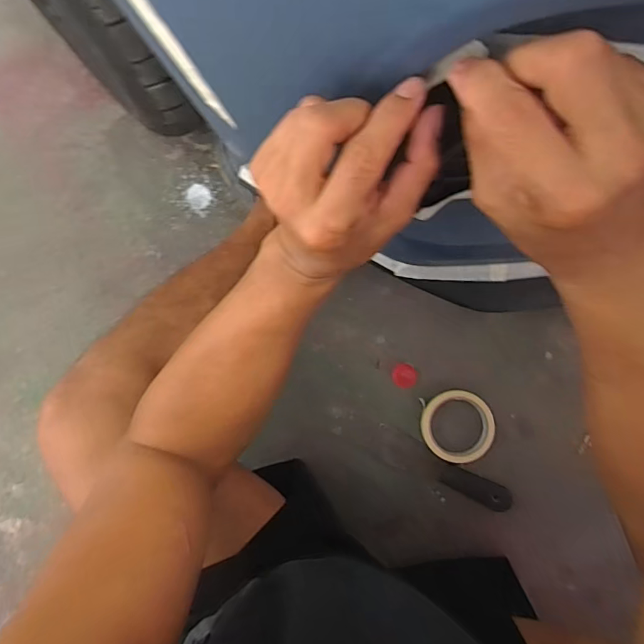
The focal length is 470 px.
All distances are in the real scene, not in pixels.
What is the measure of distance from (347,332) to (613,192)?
528 mm

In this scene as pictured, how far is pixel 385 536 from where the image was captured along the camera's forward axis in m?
0.66

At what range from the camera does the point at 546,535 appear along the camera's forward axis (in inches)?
25.64

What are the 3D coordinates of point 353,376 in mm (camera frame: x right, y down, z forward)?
(47, 81, 696)

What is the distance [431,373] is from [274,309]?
16.93 inches

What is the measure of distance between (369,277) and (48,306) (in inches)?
20.15

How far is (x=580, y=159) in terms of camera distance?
0.19m

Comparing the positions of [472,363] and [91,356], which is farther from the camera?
[472,363]

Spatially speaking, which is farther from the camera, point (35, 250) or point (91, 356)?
point (35, 250)

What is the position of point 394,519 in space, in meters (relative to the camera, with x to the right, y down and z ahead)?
(0.102, 0.279, 0.663)

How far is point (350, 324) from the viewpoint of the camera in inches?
27.86

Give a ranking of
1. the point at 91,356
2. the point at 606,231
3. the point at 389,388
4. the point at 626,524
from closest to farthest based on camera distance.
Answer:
1. the point at 606,231
2. the point at 626,524
3. the point at 91,356
4. the point at 389,388

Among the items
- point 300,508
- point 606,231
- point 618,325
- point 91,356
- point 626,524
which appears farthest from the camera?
point 300,508

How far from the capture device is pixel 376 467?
0.68 metres

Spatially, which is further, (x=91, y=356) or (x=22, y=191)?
(x=22, y=191)

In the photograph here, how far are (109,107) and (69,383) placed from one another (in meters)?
0.57

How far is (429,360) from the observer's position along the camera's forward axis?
0.70 meters

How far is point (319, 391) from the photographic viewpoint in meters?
0.69

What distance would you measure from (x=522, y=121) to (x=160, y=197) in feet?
2.22

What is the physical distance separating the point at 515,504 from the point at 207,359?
52.9cm

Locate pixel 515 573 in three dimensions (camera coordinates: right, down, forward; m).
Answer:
(0.269, 0.350, 0.652)

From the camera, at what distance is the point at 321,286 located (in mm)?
313

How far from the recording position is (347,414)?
2.260 feet
